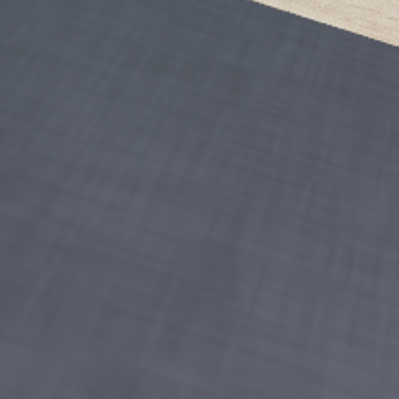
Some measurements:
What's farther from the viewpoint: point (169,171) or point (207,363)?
point (169,171)

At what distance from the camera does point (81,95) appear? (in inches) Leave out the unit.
10.8

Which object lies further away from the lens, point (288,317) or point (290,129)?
point (290,129)

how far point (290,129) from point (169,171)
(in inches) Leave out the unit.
2.7

